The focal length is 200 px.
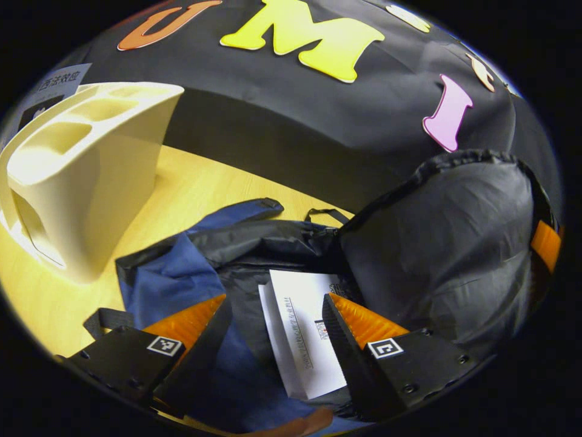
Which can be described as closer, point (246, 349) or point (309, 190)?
point (246, 349)

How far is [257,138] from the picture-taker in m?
0.396

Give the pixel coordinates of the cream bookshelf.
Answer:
[84, 176]

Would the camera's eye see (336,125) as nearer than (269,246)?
No

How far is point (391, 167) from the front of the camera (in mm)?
443

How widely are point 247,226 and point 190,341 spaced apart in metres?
0.153

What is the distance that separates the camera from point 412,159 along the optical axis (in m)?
0.416

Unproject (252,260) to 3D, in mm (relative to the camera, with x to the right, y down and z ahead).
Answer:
(-42, 53, 204)

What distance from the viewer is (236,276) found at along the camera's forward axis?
0.619 feet

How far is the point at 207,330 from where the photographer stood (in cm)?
8.5

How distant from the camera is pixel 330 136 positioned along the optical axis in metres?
0.393

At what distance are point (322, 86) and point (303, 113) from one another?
0.090 meters

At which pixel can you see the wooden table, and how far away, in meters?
(188,182), 0.306 meters

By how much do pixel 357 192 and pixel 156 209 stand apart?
1.594 ft

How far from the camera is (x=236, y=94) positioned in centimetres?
31.6

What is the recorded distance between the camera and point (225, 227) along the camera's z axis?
20.2cm

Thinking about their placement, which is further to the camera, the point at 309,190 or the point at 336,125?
the point at 309,190

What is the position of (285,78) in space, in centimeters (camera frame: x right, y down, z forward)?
(-0.6, -34.2, 30.9)

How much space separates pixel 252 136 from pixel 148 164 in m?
0.265

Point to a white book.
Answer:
(303, 340)
